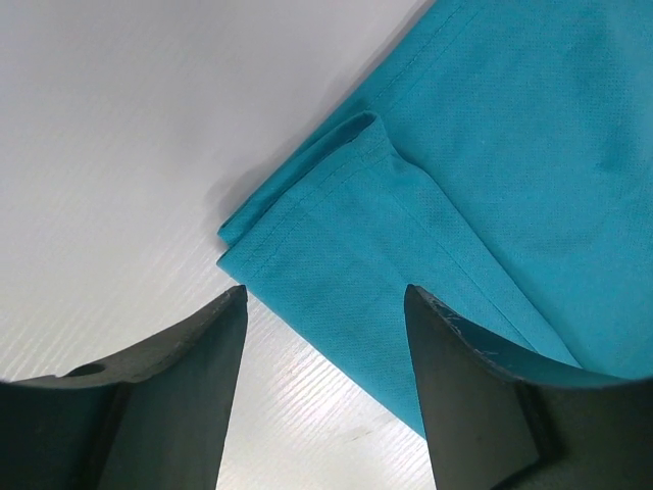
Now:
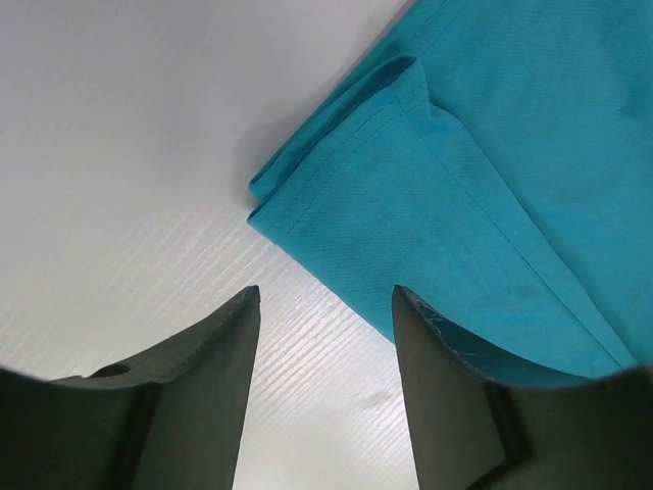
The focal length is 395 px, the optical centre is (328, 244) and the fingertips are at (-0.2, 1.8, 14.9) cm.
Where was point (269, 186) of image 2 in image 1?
[237, 232]
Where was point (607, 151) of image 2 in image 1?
[586, 204]
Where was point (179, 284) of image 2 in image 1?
[156, 320]
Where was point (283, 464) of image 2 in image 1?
out of view
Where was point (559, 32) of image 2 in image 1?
[531, 88]
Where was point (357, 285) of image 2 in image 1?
[322, 329]
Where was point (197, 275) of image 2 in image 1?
[172, 312]
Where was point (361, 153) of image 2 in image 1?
[328, 203]
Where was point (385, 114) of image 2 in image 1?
[349, 168]
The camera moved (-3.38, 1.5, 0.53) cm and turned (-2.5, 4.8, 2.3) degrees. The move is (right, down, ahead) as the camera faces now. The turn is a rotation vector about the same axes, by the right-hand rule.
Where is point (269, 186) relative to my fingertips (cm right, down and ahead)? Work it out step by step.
In image 1: (237, 232)
Lens distortion: small
Corrected for the turn = (237, 232) rotated by (2.5, -4.8, -2.3) degrees = (200, 219)
Disparity in x = 200 - 269 = -69 px
Pixels from centre = 200 - 328 = -128 px
Depth = (focal length * move right - pixels from centre * move ahead) / disparity = (395 * (-3.38) - (-128) * 0.53) / (-69) = (-1335.1 - (-67.84)) / (-69) = -1267.26 / (-69) = 18.4 cm
Right of the camera = (x - centre x) * depth / focal length = (269 - 328) * 18.4 / 395 = -2.7 cm
Down from the camera = (y - centre y) * depth / focal length = (186 - 244) * 18.4 / 395 = -2.7 cm
From the fingertips = (right, down, depth) - fingertips = (-2.7, -2.7, 18.4) - (-0.2, 1.8, 14.9) = (-2.5, -4.5, 3.5) cm
Between the fingers? no
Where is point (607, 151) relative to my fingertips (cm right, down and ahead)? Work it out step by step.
In image 1: (586, 204)
Lens distortion: small
Corrected for the turn = (586, 204) rotated by (2.5, -4.8, -2.3) degrees = (540, 180)
Disparity in x = 540 - 607 = -67 px
Pixels from centre = 540 - 328 = 212 px
Depth = (focal length * move right - pixels from centre * move ahead) / disparity = (395 * (-3.38) - 212 * 0.53) / (-67) = (-1335.1 - 112.36) / (-67) = -1447.46 / (-67) = 21.6 cm
Right of the camera: about 15.6 cm
Down from the camera: about -5.1 cm
From the fingertips = (right, down, depth) - fingertips = (15.6, -5.1, 21.6) - (-0.2, 1.8, 14.9) = (15.8, -6.9, 6.7) cm
Between the fingers? no
